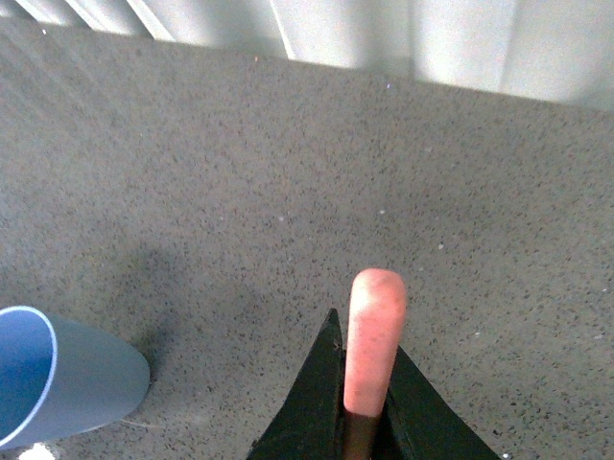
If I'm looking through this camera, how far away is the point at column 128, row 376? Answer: 270 mm
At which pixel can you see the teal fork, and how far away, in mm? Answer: I can't tell, because I don't see any teal fork.
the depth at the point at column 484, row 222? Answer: 290 mm
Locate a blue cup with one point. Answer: column 58, row 384
